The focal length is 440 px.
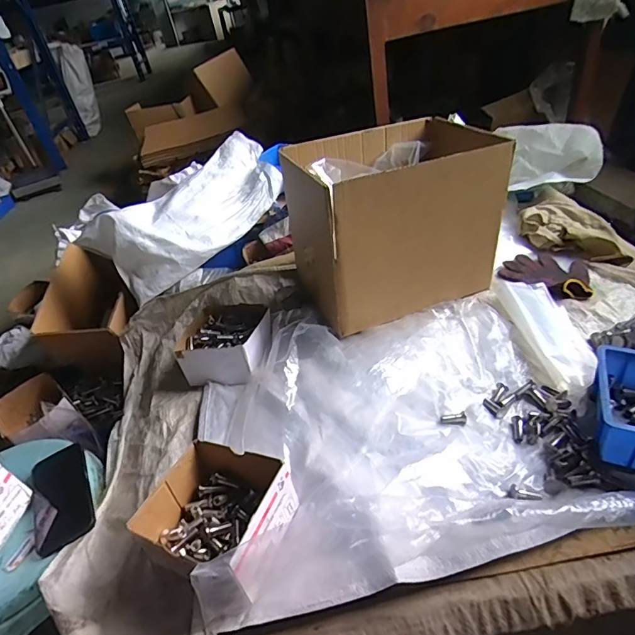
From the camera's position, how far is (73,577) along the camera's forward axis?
21.70 inches

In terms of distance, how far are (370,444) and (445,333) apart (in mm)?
253

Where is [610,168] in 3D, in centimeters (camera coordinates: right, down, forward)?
(108.4, -55.2, 161.9)

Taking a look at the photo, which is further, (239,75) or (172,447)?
(239,75)

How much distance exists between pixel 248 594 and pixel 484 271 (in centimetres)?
65.3

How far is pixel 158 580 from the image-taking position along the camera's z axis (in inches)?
20.38

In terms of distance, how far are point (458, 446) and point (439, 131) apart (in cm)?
58.4

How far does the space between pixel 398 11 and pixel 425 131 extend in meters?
0.541

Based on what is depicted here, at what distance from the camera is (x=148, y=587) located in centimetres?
51.6

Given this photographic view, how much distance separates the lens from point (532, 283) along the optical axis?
0.858 metres

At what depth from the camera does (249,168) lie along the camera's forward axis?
1.122m

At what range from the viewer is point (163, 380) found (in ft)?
2.684

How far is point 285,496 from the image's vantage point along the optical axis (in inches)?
20.51

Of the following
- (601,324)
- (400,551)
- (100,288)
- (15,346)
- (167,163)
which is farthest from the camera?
(167,163)

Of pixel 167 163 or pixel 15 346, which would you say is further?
pixel 167 163

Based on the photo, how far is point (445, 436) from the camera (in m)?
0.599

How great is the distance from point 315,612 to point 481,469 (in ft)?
0.855

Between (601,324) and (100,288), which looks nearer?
(601,324)

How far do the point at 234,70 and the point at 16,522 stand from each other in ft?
7.894

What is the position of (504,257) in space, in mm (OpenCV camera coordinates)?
(404, -130, 945)

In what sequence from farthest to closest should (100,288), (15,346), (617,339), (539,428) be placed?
(15,346) → (100,288) → (617,339) → (539,428)

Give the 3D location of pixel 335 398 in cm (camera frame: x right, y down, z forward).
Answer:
(2.8, 12.5, 67.3)

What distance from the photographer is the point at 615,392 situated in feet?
2.078
